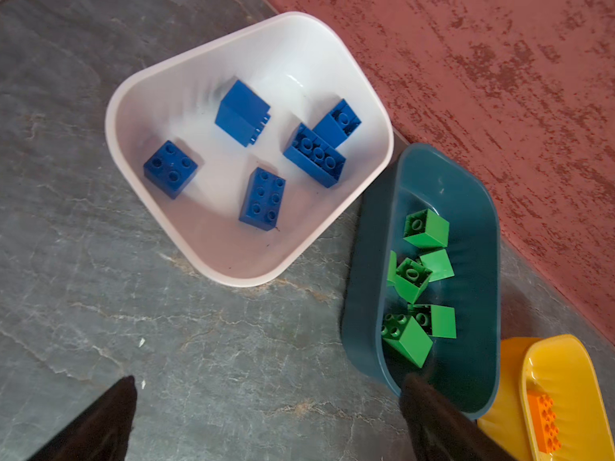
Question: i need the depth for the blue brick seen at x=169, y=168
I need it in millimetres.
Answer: 224 millimetres

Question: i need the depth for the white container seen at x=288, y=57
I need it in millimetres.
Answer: 288 millimetres

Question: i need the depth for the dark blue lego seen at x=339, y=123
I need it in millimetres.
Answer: 282 millimetres

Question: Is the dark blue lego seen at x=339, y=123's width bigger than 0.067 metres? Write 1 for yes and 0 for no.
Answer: 0

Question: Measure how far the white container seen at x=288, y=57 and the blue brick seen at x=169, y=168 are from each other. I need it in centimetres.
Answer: 17.6 centimetres

